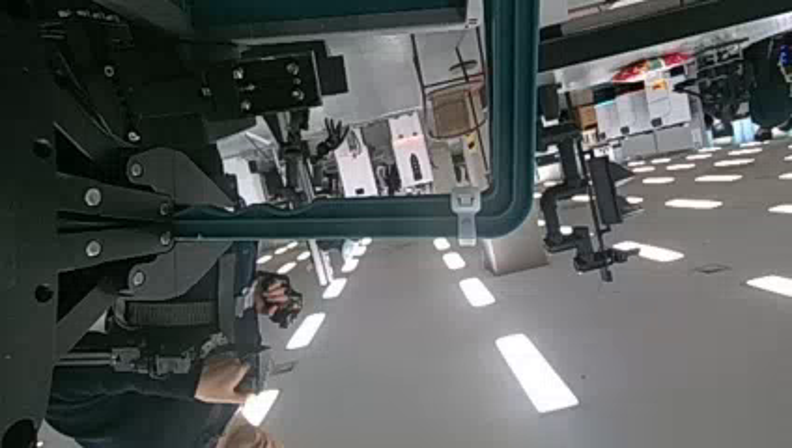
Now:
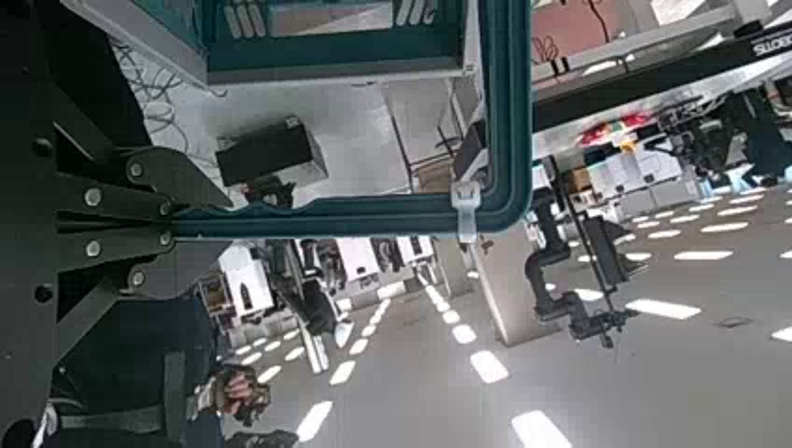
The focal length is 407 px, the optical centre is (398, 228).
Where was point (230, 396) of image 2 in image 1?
[268, 300]
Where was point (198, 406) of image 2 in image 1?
[244, 305]
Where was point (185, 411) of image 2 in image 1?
[234, 307]
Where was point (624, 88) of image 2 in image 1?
[675, 24]
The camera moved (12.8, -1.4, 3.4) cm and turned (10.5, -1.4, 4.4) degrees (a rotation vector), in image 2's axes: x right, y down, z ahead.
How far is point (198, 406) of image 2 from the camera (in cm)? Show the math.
Same point in image 1: (244, 305)
Lens distortion: small
Corrected for the turn = (244, 305) rotated by (-10.5, 1.4, -4.4) degrees = (257, 397)
Disparity in x = 257 - 198 = 59 px
Pixels from centre = 257 - 398 = -141 px
Depth = (focal length × move right - pixels from centre × move ahead) / disparity = (407 × 12.8 - (-141) × 3.4) / 59 = (5209.6 - (-479.4)) / 59 = 5689 / 59 = 96.4 cm
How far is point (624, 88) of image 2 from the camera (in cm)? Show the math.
Same point in image 1: (675, 24)
Lens distortion: small
Corrected for the turn = (675, 24) rotated by (-10.5, 1.4, -4.4) degrees = (656, 89)
Disparity in x = 656 - 624 = 32 px
Pixels from centre = 656 - 398 = 258 px
Depth = (focal length × move right - pixels from centre × move ahead) / disparity = (407 × 12.8 - 258 × 3.4) / 32 = (5209.6 - 877.2) / 32 = 4332.4 / 32 = 135.4 cm
